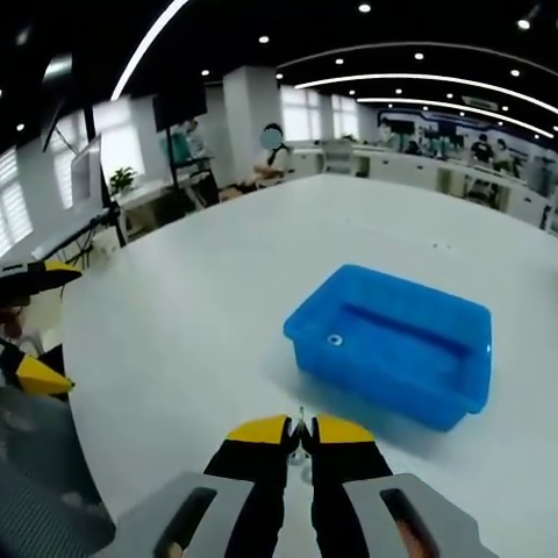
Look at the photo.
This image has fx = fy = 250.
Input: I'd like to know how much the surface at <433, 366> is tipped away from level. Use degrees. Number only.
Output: 1
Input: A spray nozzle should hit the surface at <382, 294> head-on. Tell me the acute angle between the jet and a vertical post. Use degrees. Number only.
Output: 81
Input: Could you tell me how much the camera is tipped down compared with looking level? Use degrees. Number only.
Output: 32
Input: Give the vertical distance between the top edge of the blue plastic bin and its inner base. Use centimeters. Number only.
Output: 5.1
